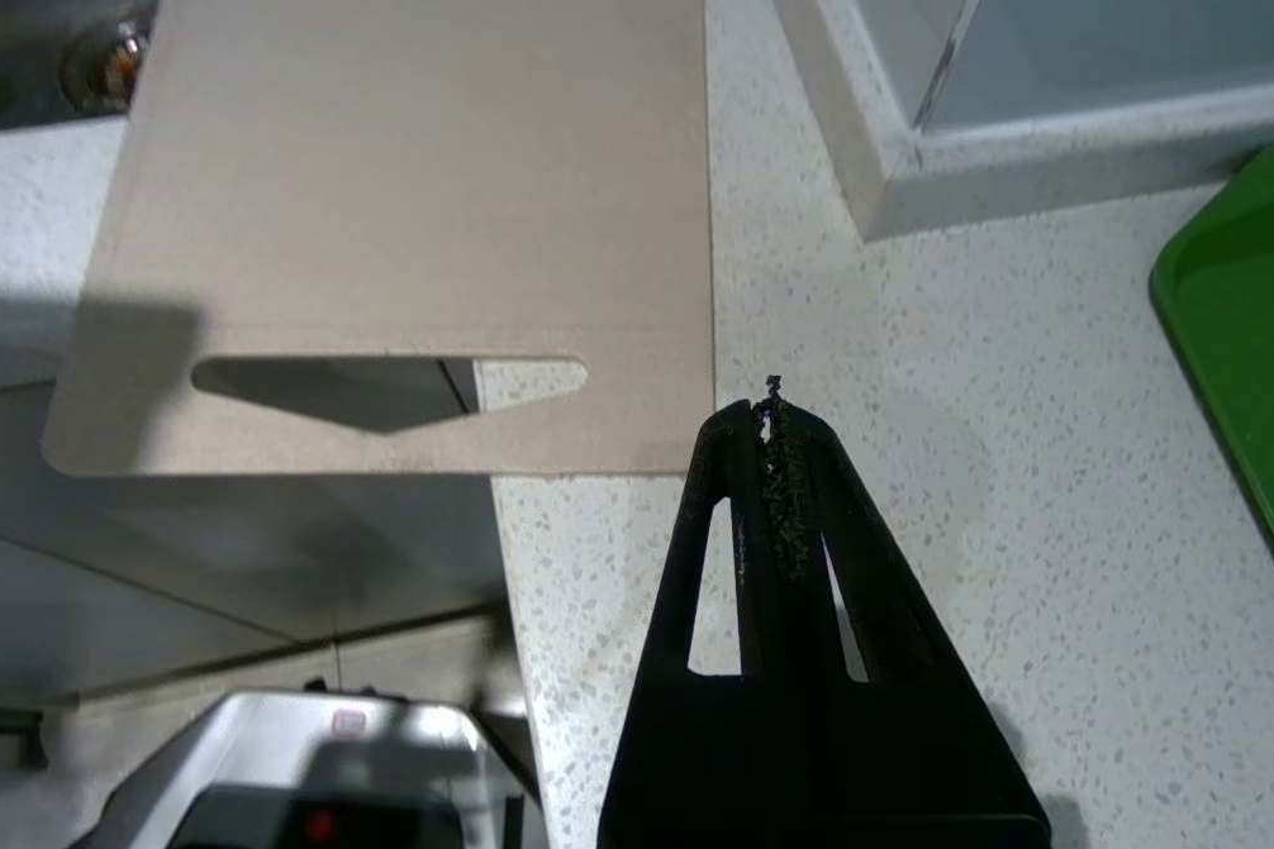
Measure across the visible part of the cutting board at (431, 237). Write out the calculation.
Physical size ≈ 24.9 cm
Endpoints: (99, 237), (708, 237)
Size in the image = 708 - 99 = 609 px
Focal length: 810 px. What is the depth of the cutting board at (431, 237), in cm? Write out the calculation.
Distance = focal length · physical size / size in the image = 810 · 24.9 / 609 = 33.1 cm
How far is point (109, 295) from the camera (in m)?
0.318
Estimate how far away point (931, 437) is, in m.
0.311
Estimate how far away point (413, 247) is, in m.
0.330
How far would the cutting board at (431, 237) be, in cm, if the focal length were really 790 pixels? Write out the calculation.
Distance = focal length · physical size / size in the image = 790 · 24.9 / 609 = 32.3 cm
